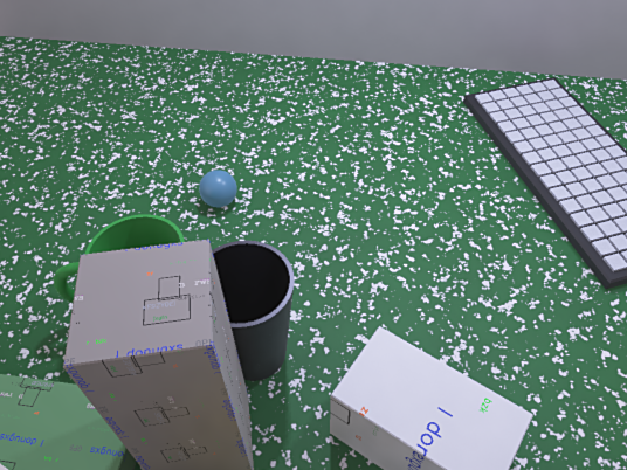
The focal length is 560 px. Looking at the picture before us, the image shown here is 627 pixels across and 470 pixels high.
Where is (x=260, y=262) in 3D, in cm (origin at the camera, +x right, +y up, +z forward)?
(-4.2, -2.2, 44.6)

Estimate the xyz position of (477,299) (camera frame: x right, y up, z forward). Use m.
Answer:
(0.155, -0.061, 0.527)

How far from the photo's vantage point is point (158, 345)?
26.6 cm

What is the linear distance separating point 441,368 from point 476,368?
95 mm

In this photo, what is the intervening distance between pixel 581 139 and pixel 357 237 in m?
0.30

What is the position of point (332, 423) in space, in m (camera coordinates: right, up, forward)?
(0.015, -0.144, 0.430)

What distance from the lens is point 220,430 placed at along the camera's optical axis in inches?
13.62

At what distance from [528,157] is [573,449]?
31.8cm

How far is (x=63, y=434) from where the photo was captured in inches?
16.57

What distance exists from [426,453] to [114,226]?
303mm

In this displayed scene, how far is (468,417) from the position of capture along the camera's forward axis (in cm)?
38.1

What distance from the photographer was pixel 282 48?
0.78m

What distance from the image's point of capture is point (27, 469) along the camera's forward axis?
0.41 meters

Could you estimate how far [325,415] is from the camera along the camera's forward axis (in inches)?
18.06

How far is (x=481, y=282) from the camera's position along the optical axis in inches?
21.23

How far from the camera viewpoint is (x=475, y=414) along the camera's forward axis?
0.38 metres
